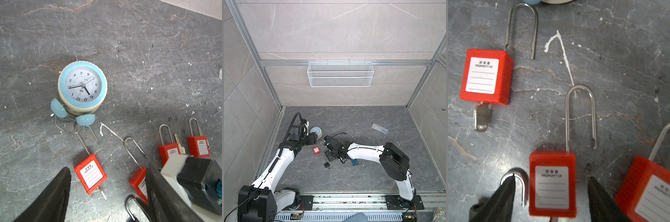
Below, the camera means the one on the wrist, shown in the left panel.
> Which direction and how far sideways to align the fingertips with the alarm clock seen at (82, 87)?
Close to 4.1 cm to the left.
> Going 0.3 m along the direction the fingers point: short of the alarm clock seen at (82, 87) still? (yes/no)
no
